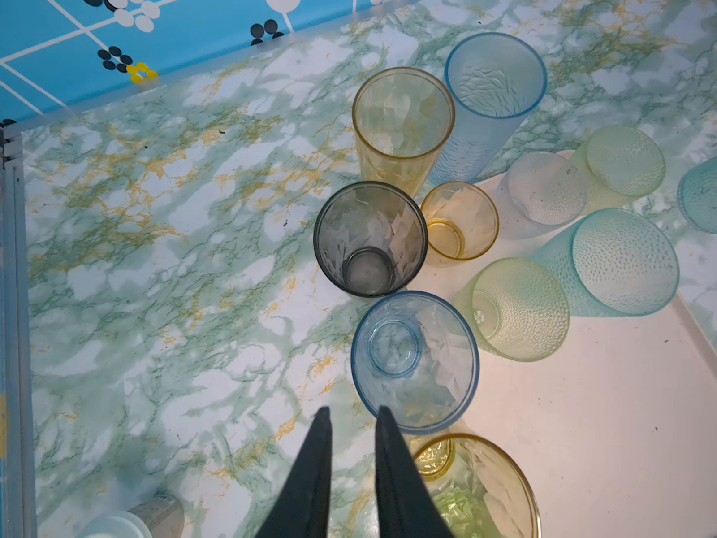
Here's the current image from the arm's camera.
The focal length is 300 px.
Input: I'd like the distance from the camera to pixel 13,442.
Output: 32.9 cm, roughly.
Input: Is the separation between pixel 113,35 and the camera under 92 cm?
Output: yes
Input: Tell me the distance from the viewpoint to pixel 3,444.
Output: I'd estimate 33.2 cm.
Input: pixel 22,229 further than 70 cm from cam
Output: no
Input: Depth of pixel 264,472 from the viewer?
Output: It's roughly 31.8 cm from the lens.
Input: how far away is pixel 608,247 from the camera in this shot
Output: 23.8 cm or so.
